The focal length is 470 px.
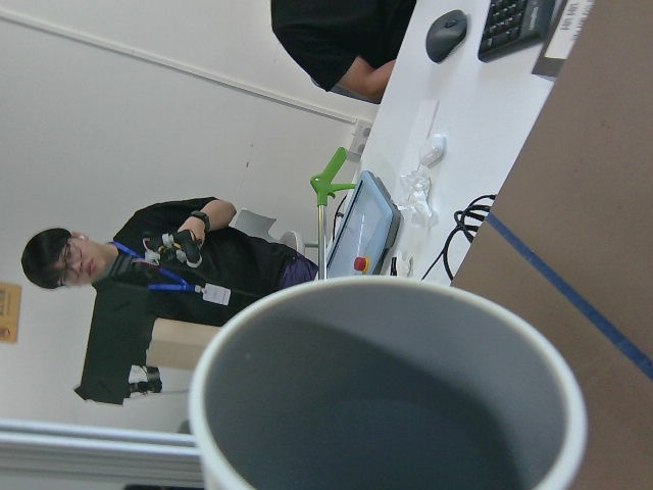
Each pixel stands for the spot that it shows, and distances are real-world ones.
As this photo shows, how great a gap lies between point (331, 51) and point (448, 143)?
0.57 meters

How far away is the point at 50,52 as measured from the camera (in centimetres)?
200.6

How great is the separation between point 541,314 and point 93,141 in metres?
2.25

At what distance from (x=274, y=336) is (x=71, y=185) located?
2.44 meters

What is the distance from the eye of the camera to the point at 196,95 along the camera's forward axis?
220.0 centimetres

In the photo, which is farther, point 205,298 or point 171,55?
point 171,55

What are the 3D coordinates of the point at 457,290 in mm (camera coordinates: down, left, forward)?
(14, -37, 136)

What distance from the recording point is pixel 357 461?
16.2 cm

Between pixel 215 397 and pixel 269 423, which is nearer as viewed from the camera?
pixel 215 397

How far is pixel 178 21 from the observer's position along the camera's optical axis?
2.06m

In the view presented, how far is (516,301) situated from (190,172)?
2126 mm

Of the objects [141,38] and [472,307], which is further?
[141,38]

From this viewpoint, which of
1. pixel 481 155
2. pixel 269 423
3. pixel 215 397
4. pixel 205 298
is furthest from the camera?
pixel 205 298

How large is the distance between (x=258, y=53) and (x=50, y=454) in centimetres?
200.5

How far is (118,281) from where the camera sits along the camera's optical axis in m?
1.15

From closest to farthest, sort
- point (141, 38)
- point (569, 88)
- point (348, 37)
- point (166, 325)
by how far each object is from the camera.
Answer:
point (569, 88) → point (348, 37) → point (166, 325) → point (141, 38)

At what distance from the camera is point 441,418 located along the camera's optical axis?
0.15m

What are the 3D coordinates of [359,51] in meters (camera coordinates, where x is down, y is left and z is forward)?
(-0.506, -0.084, 1.245)

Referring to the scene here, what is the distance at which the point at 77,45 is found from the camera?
2.02m

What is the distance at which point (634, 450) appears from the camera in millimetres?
304

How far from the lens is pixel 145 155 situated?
88.96 inches

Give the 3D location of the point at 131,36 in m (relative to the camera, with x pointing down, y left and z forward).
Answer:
(-0.900, 0.855, 2.046)

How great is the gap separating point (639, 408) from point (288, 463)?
27.0 centimetres
